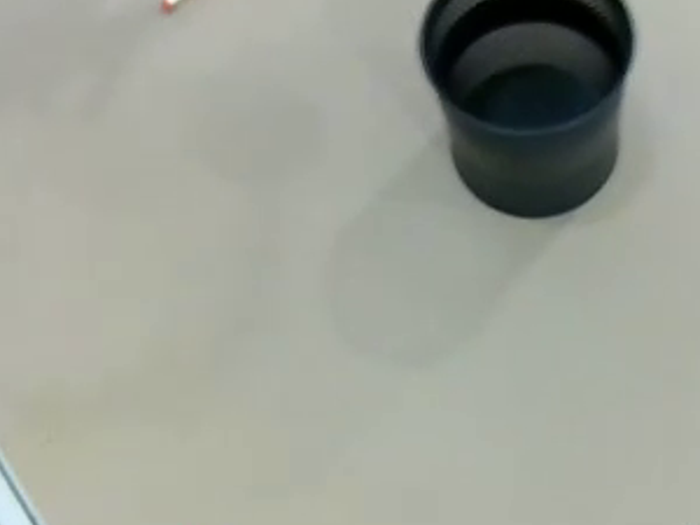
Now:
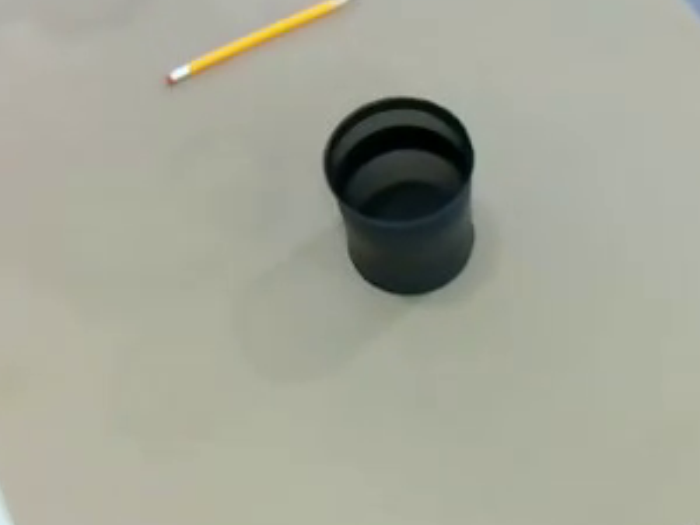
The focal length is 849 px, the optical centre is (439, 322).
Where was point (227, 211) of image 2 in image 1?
[285, 152]
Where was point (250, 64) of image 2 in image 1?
out of view
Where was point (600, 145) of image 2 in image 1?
out of view
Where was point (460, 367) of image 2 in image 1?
[643, 298]
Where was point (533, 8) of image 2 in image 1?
out of view
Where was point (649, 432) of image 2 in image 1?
out of view
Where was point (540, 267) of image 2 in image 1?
out of view
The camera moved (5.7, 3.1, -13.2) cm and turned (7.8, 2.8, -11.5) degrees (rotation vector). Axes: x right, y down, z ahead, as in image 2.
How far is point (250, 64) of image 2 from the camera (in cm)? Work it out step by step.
In image 1: out of view, so can't triangulate
Depth by eye ≈ 60.2 cm
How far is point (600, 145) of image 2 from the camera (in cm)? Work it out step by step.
In image 1: out of view, so can't triangulate
Depth by eye ≈ 56.6 cm
